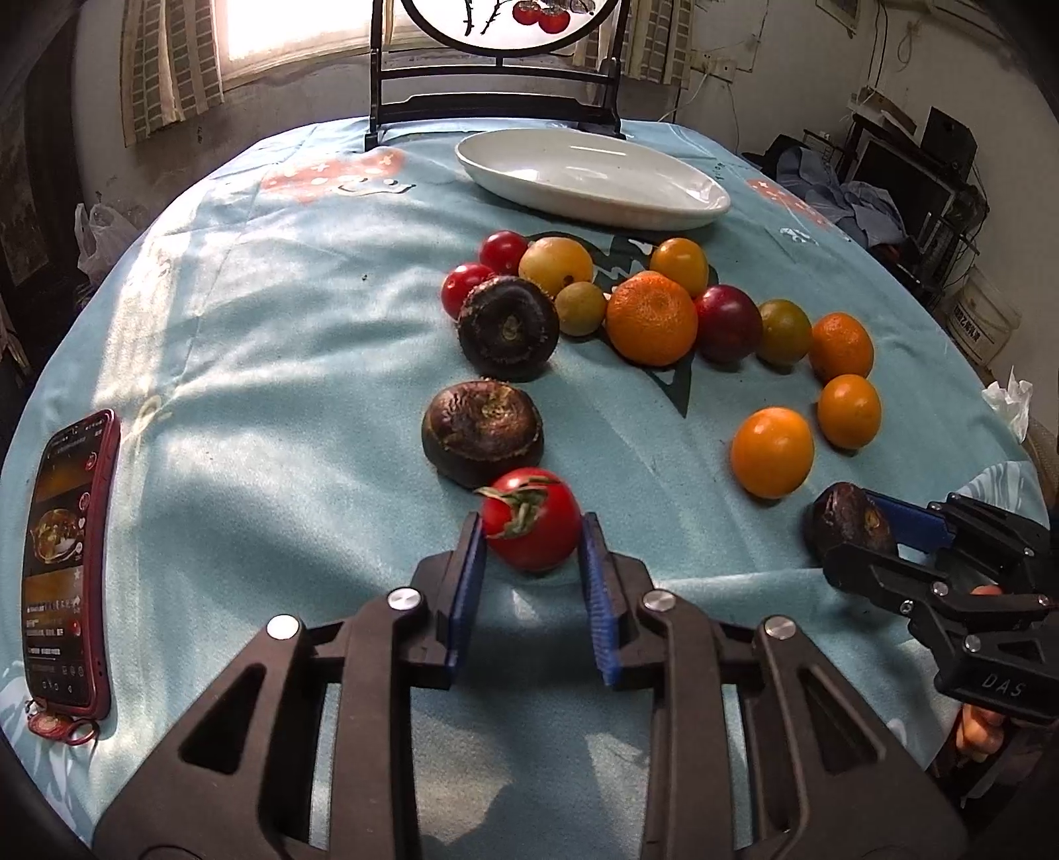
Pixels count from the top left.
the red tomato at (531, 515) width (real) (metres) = 0.03
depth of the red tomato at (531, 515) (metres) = 0.10
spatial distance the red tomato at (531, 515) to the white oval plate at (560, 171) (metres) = 0.37
